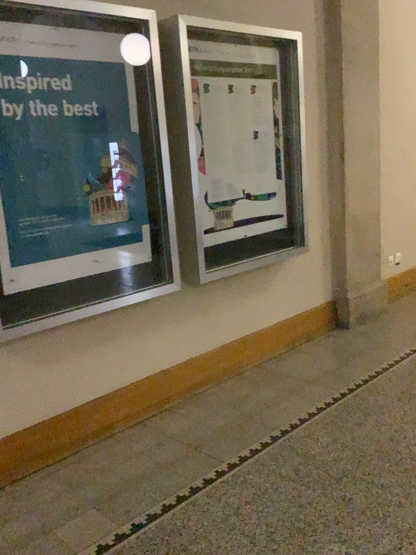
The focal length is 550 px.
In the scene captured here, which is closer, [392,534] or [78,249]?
[392,534]

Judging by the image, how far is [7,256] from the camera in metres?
2.49

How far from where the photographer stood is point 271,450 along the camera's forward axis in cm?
275

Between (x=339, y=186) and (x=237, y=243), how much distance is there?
3.93 ft

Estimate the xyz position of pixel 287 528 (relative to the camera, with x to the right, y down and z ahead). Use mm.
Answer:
(312, 985, 2187)

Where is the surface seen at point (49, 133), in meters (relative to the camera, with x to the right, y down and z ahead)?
(-0.74, -0.68, 2.61)

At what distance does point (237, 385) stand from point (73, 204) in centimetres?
160

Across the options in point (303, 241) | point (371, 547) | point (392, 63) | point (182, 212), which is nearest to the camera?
point (371, 547)

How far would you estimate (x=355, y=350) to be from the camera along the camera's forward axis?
3954 millimetres

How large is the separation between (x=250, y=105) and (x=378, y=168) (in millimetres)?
1640

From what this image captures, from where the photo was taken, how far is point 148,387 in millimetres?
3264

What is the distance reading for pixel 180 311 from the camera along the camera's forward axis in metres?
3.42

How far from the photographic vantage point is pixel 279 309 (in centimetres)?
407

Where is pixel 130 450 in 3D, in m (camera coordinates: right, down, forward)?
(-0.39, 0.88, 2.86)

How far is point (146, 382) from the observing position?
128 inches

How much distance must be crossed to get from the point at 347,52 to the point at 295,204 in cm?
130

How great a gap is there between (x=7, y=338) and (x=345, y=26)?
131 inches

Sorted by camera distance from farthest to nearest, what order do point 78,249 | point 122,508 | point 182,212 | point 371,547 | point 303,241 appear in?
point 303,241
point 182,212
point 78,249
point 122,508
point 371,547

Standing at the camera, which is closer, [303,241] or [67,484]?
[67,484]

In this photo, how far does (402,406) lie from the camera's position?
3069 mm

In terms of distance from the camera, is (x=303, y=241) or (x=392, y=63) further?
(x=392, y=63)

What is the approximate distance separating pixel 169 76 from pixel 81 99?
0.58 metres

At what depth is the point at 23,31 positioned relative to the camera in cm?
247
